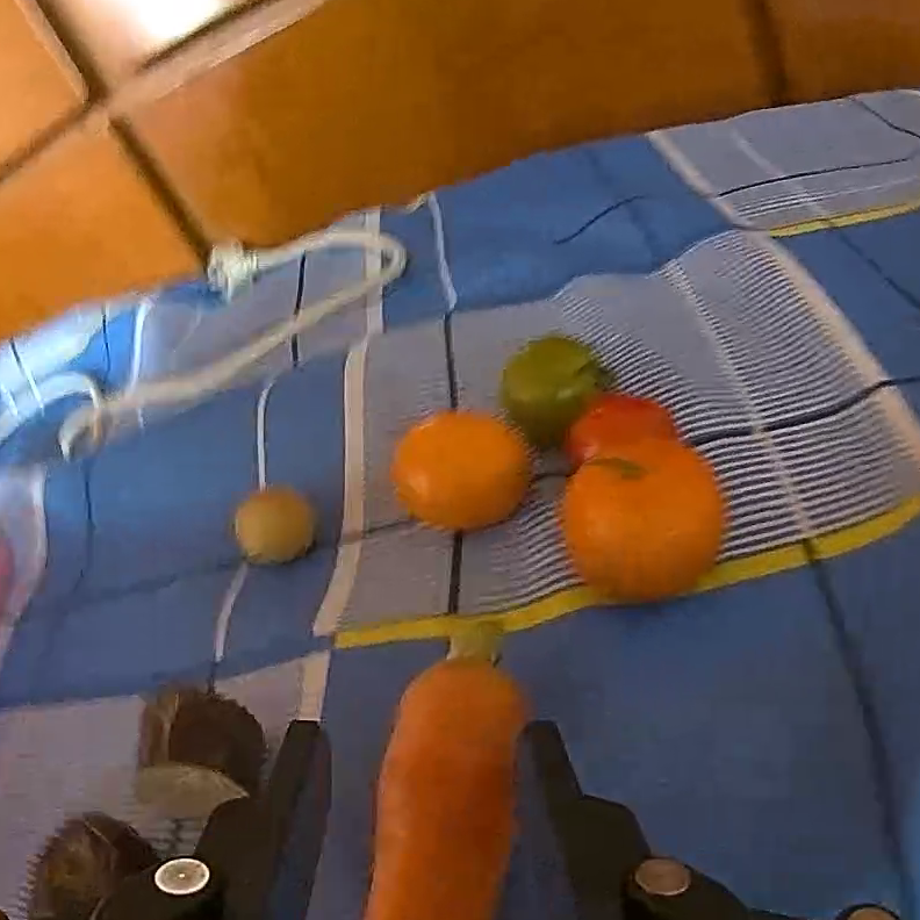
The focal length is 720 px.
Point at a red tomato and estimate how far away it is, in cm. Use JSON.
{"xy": [632, 417], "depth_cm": 18.1}
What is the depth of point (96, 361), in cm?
43.9
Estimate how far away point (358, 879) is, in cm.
14.5
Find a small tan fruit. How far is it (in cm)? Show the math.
Pixel: (277, 517)
Opposite edges: (274, 486), (274, 563)
Apparent span = 563 - 486 = 77 px
Physical span ~ 2.5 cm
Distance = focal length * physical span / apparent span = 720 * 2.5 / 77 = 23.4 cm
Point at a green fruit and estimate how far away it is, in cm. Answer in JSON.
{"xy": [548, 380], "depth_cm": 20.2}
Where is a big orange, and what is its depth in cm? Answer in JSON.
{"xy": [645, 511], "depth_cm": 14.9}
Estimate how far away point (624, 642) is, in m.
0.161
